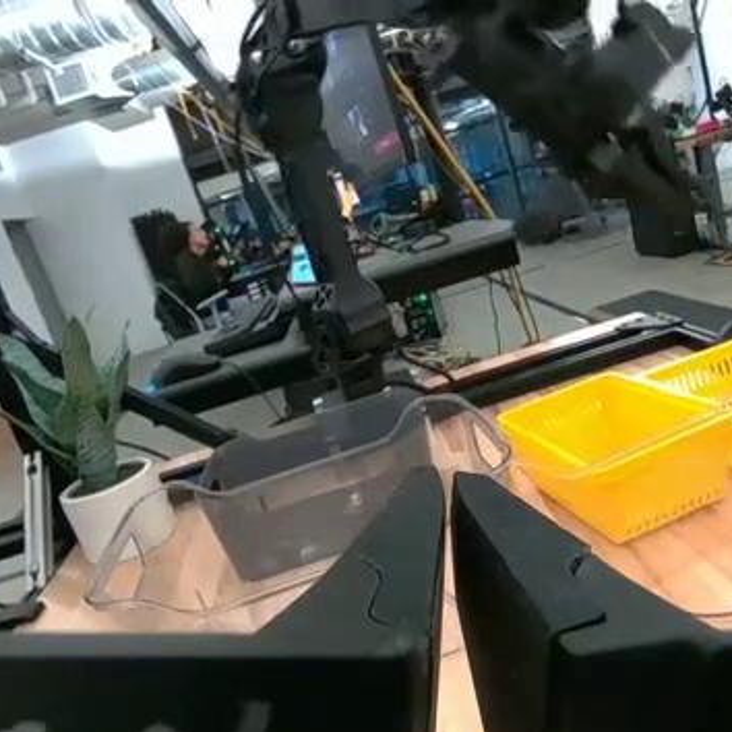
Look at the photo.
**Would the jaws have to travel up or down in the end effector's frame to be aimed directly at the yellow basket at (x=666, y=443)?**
down

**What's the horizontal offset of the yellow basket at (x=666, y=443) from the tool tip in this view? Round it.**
17 cm right

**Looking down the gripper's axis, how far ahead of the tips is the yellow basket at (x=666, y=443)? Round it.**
30 cm

